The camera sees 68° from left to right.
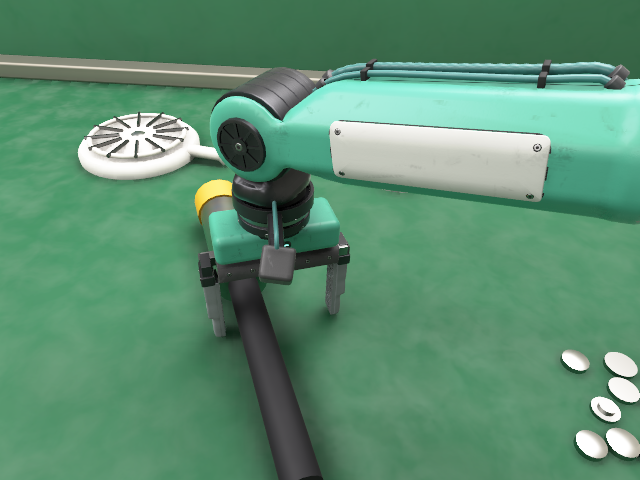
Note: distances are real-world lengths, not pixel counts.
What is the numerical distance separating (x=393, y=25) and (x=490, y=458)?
92.4 centimetres

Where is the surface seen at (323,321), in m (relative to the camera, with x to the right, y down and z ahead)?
(0.004, 0.088, 0.506)

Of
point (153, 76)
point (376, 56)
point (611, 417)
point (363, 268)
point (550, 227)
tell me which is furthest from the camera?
point (376, 56)

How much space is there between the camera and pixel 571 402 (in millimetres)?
439

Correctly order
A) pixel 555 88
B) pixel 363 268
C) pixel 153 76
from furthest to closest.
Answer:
1. pixel 153 76
2. pixel 363 268
3. pixel 555 88

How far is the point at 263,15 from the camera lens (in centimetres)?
104.6

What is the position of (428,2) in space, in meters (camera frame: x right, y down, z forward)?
(0.233, -0.509, 1.011)

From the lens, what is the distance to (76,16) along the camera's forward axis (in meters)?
1.070

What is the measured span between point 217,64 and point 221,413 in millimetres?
917

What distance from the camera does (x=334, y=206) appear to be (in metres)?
0.676

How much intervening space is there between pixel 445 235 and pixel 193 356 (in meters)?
0.358

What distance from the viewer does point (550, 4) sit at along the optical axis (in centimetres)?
100.0

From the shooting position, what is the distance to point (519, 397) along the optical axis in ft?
1.448

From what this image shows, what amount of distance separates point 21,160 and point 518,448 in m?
0.790

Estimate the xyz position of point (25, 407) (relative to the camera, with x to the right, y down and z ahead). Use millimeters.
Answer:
(-261, 148, 417)

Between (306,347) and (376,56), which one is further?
(376,56)

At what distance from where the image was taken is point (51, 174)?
71.8 centimetres

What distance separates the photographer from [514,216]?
67.1 centimetres

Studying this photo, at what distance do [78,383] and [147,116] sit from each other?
1.720 ft

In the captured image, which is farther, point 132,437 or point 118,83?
point 118,83

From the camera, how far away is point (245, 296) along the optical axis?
47.4cm

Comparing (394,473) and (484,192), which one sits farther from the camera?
(394,473)

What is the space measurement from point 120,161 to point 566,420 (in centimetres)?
66.1
